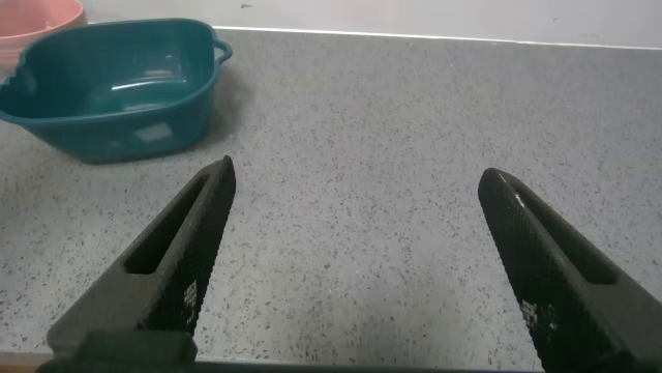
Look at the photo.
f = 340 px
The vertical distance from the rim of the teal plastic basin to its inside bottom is 8 cm.
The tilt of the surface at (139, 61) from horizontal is 72 degrees.
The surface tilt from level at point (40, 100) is 82 degrees.
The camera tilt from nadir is 43 degrees.
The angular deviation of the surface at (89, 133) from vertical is 16 degrees.
